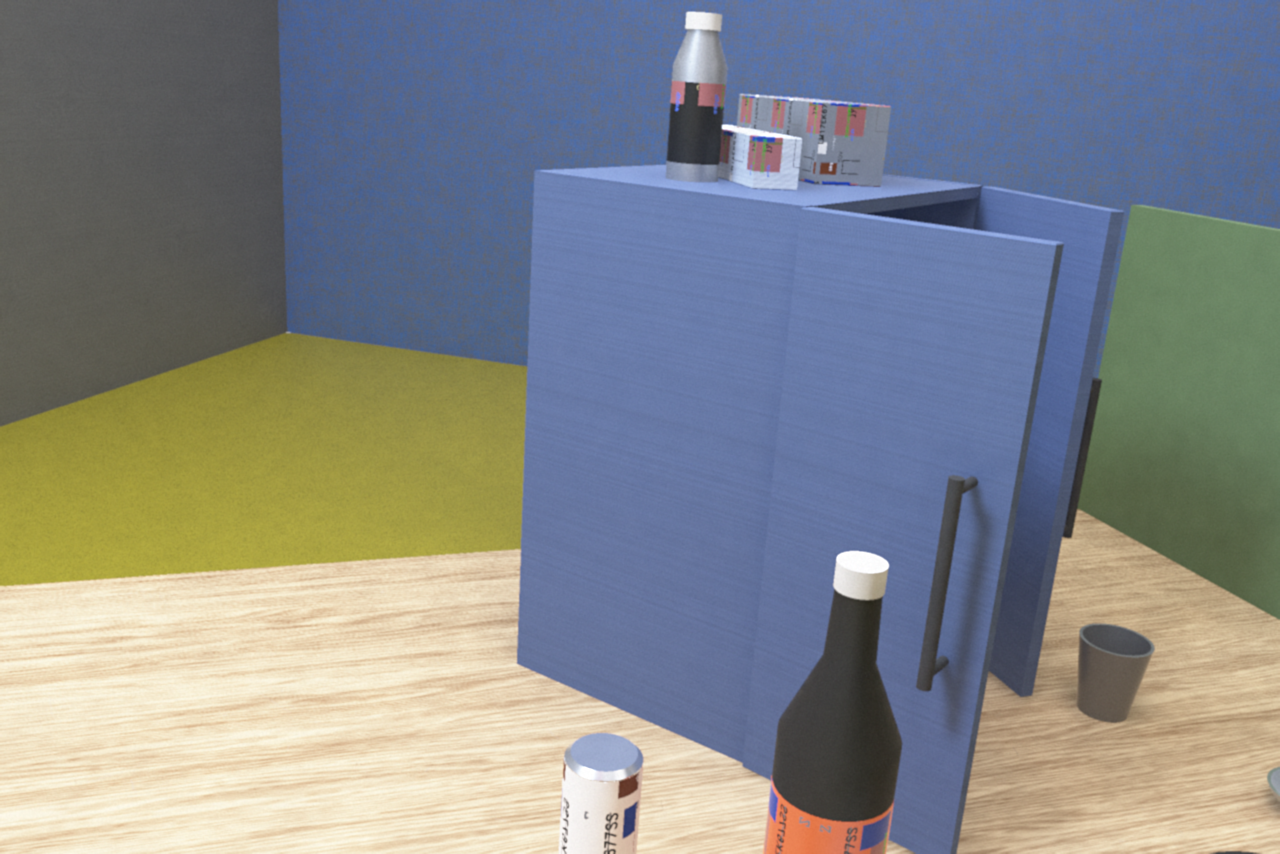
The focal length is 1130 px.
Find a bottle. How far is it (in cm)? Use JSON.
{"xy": [839, 733], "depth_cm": 66.2}
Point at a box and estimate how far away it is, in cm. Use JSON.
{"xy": [826, 136], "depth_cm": 102.1}
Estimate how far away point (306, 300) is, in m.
4.84
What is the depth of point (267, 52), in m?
4.49
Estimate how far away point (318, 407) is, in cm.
390.0
